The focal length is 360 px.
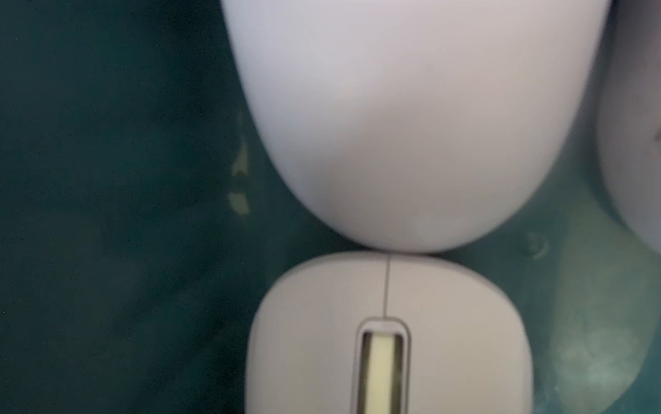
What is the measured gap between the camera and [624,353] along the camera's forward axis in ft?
0.248

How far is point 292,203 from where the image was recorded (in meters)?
0.087

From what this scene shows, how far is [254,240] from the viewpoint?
0.091 metres

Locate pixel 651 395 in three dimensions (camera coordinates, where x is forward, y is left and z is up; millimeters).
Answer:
(77, -77, -42)

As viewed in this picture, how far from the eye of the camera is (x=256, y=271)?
0.304 ft

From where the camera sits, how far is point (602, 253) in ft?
0.236

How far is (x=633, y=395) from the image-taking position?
7.8 centimetres

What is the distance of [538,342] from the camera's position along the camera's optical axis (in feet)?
0.264

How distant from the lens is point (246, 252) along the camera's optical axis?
92 millimetres

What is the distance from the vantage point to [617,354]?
7.6cm

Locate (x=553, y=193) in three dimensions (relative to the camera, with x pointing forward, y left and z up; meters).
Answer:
(0.072, -0.048, 0.003)
